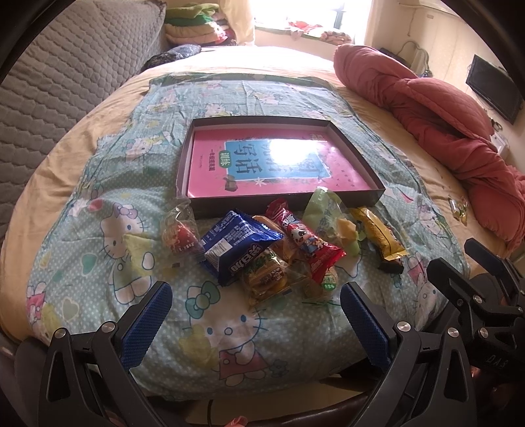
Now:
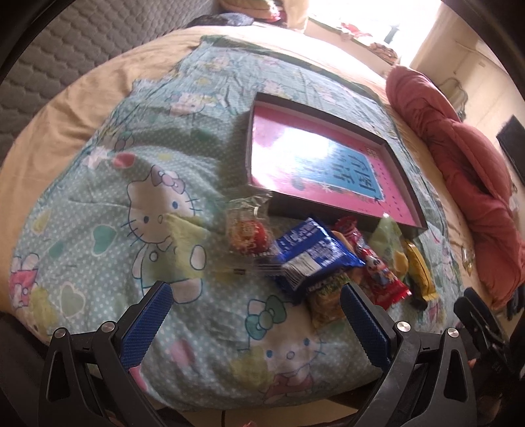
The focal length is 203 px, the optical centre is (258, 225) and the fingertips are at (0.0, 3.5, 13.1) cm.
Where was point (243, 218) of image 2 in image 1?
[169, 223]
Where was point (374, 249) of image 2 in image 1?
[306, 222]
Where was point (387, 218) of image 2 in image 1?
[320, 190]
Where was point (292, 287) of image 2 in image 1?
[216, 270]
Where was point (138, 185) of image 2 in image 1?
[107, 220]
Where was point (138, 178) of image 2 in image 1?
[107, 215]
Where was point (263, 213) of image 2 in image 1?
[189, 216]
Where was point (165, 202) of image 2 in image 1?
[123, 227]
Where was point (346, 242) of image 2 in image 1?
[270, 222]
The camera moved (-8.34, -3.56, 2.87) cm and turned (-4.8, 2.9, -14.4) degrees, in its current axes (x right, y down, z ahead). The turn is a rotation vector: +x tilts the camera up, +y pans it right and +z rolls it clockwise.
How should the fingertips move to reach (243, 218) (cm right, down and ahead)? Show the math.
Same point in image 1: (169, 223)
Lens distortion: too large to triangulate
Depth ~ 15.9 cm
Right of the camera = (x - centre x) * depth / focal length = (243 - 258) * 15.9 / 203 = -1.2 cm
Down from the camera = (y - centre y) * depth / focal length = (218 - 225) * 15.9 / 203 = -0.5 cm
Offset = (right, down, depth) - fingertips = (-1.2, -0.5, 15.9) - (0.0, 3.5, 13.1) = (-1.2, -4.0, 2.8) cm
Between the fingers? no
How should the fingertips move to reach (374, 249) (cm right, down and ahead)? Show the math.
Same point in image 1: (306, 222)
Lens distortion: too large to triangulate
Depth ~ 20.0 cm
Right of the camera ~ 13.0 cm
Down from the camera ~ 2.7 cm
Offset = (right, down, depth) - fingertips = (13.0, 2.7, 20.0) - (0.0, 3.5, 13.1) = (13.0, -0.8, 6.9) cm
Between the fingers? no
